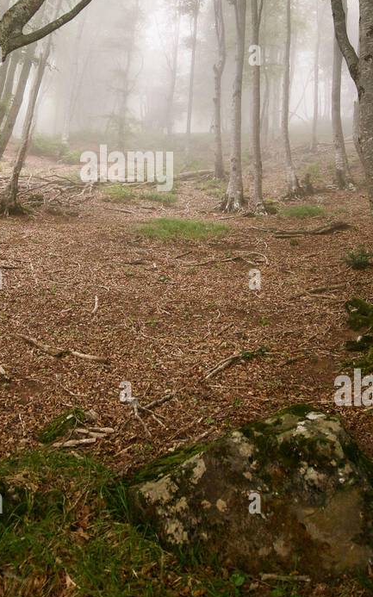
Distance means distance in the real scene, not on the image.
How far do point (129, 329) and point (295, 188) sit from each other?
1192cm

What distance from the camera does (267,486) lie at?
3562 millimetres

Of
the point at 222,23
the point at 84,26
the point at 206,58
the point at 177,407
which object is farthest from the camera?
the point at 206,58

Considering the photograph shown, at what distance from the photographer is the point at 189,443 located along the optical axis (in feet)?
14.3

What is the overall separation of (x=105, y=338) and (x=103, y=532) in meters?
3.04

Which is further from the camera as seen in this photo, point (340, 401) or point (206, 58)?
point (206, 58)

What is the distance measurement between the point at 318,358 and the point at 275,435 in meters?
2.35

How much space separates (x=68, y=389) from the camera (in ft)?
16.7

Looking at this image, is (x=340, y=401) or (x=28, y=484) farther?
(x=340, y=401)

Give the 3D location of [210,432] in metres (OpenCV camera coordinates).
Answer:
(0.18, 1.14, 4.53)

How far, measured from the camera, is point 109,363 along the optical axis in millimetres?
5671

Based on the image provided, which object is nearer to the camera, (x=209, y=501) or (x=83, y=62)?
(x=209, y=501)

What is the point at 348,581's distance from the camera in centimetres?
332

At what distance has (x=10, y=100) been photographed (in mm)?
14852

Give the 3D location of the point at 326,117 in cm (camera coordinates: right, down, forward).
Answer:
(1448, -1920, 4792)

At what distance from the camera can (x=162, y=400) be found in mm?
5035

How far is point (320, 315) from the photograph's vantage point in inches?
282

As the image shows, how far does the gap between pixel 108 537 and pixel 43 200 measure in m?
11.6

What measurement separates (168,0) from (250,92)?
43.5 feet

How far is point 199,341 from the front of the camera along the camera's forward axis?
6.38m

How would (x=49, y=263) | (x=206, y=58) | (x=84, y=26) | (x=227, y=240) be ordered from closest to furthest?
(x=49, y=263) → (x=227, y=240) → (x=84, y=26) → (x=206, y=58)

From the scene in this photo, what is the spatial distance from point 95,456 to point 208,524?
1162 mm

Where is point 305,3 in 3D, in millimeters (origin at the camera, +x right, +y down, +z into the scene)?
(9409, -23284, 34082)
